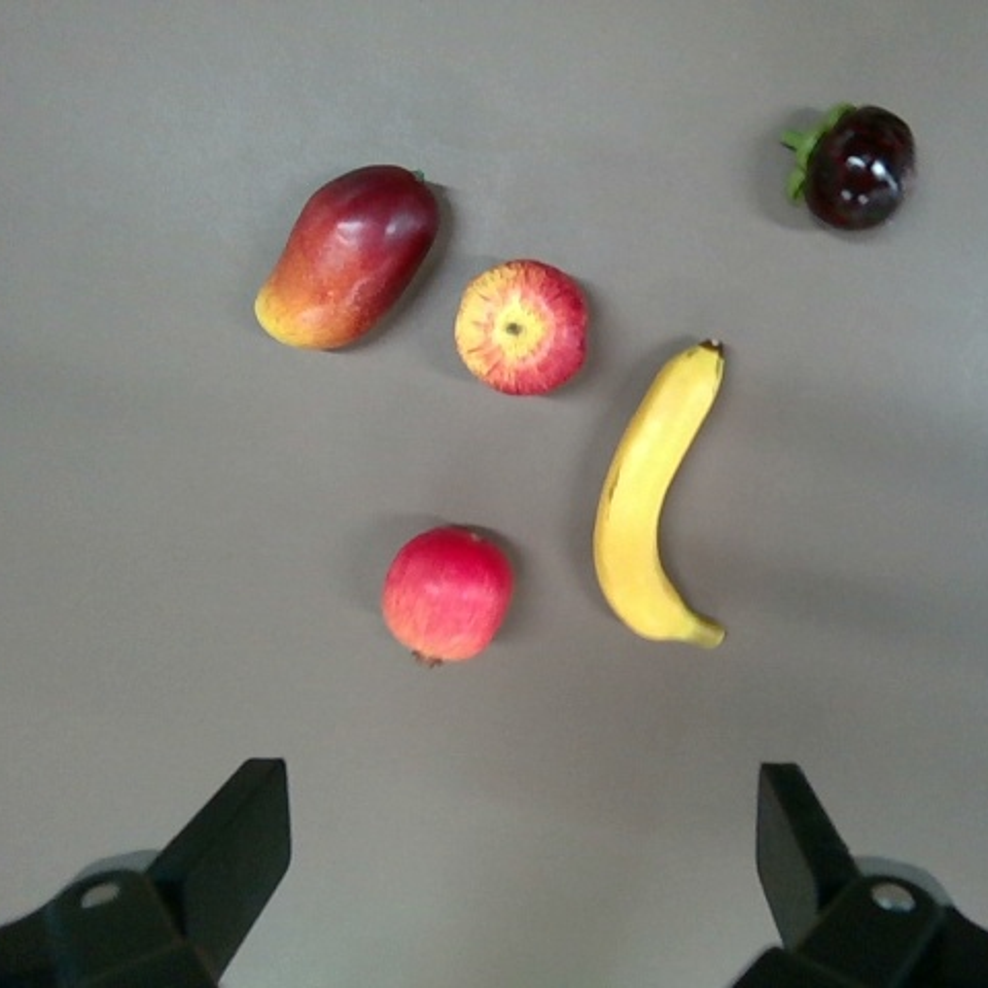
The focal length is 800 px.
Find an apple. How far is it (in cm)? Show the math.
Pixel: (521, 318)
Endpoints: (521, 260), (521, 394)
Size in pixels = 394 - 260 = 134 px
Real size ≈ 7.0 cm
Distance from the camera = focal length · real size / size in pixels = 800 · 7.0 / 134 = 41.8 cm
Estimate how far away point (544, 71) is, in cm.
44.4
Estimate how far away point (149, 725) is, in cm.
56.3
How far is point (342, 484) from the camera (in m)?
0.51
